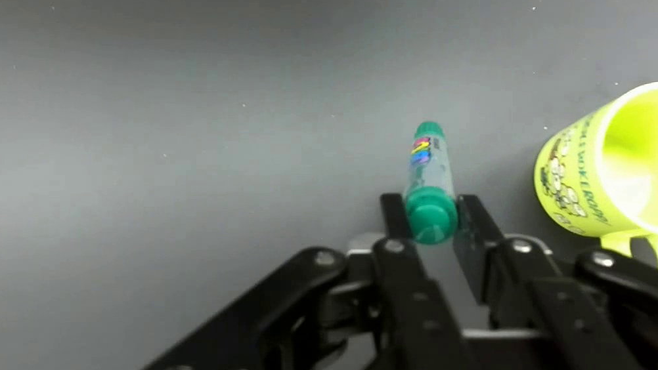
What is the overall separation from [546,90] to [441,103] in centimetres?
8.1

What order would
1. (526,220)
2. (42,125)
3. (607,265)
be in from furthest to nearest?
(42,125)
(526,220)
(607,265)

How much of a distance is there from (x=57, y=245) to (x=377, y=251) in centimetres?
31.9

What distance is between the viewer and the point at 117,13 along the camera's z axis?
0.38m

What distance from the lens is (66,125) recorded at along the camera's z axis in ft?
1.23

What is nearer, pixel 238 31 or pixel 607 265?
pixel 607 265

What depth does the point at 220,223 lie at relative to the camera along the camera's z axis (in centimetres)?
35.9

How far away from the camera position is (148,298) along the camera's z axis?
0.35 m

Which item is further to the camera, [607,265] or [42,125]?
[42,125]

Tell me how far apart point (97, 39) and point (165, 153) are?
10.8cm

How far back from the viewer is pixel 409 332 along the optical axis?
0.09m

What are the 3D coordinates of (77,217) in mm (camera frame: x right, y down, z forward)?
(-187, 24, 366)

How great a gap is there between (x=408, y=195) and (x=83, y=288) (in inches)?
11.31

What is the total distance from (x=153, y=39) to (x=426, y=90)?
0.22 metres

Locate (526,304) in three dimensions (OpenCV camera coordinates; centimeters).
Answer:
(4.2, 2.6, 10.3)

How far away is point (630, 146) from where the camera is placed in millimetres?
335

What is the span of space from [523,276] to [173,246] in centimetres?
29.5

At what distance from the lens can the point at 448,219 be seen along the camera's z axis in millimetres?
164

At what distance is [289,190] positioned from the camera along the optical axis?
1.179 feet

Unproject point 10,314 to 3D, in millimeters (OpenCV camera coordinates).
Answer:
(-230, 94, 360)

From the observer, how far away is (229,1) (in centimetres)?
38.0

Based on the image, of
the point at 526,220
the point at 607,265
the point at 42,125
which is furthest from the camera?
the point at 42,125

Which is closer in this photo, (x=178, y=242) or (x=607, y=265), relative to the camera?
(x=607, y=265)
